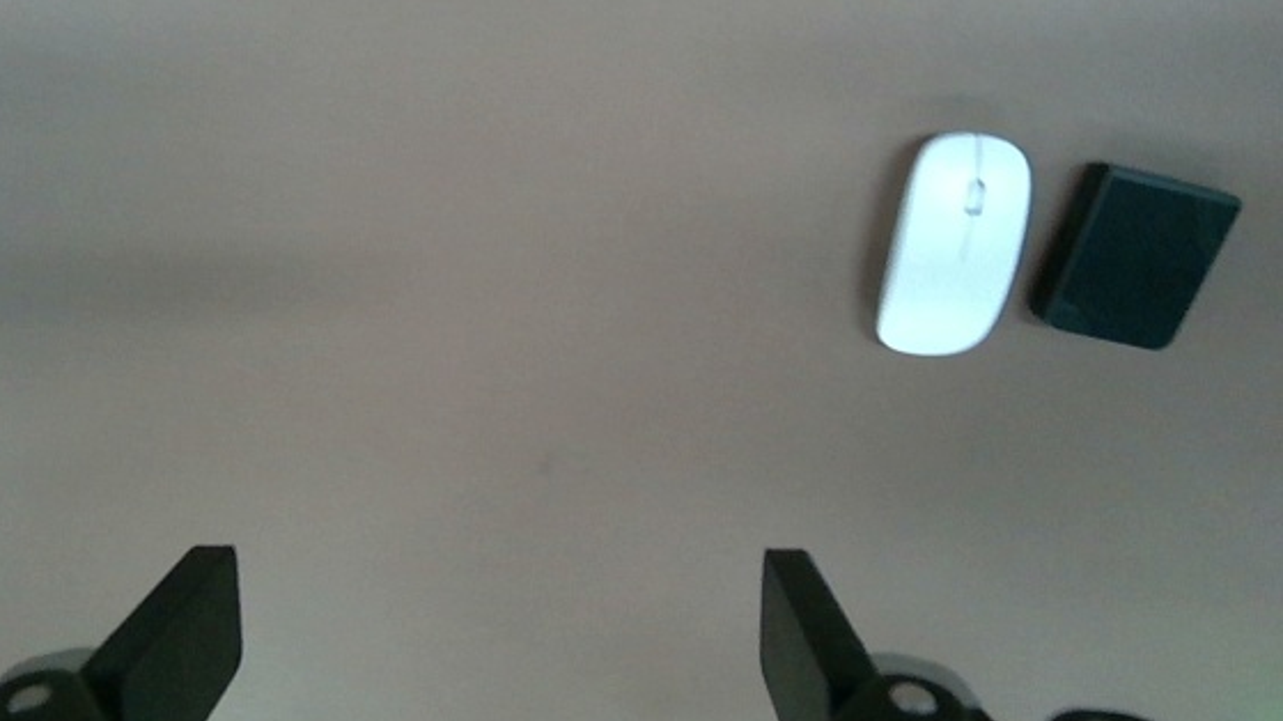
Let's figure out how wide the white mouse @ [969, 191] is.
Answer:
2.4 inches
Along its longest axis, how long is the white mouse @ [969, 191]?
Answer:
4.2 inches
